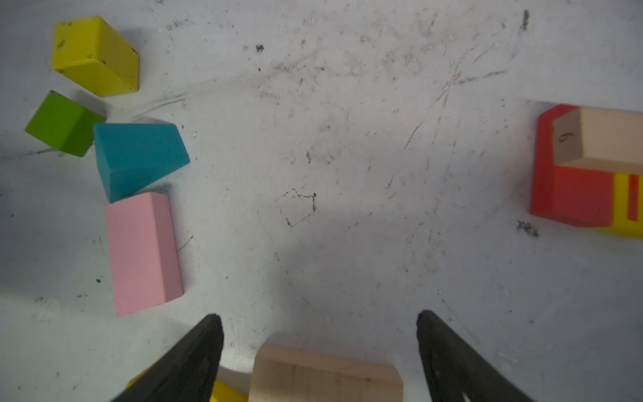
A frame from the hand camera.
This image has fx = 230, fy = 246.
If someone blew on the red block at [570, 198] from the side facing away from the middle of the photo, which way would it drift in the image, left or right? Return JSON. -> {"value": "left"}
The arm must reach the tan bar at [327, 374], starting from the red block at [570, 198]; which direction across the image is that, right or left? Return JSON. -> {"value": "left"}
